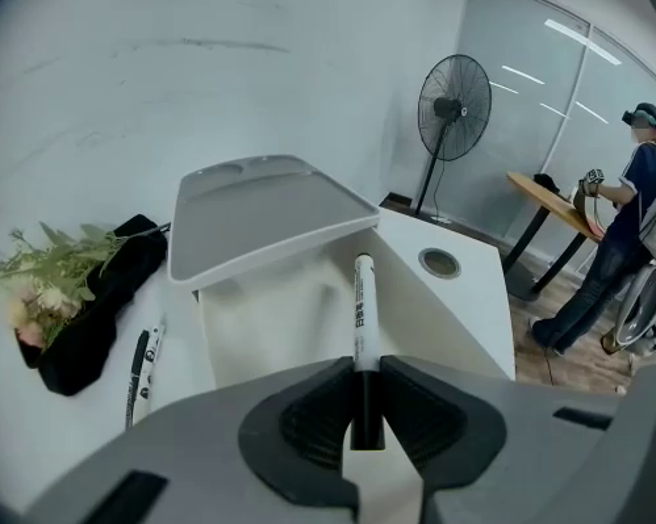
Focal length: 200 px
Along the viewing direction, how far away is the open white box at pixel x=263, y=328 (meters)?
0.173
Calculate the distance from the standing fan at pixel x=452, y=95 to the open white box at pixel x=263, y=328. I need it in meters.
1.785
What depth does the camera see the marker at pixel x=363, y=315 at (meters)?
0.131
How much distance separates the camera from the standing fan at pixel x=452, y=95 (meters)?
1.004
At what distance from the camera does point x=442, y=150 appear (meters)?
1.321
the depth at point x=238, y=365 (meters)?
0.146
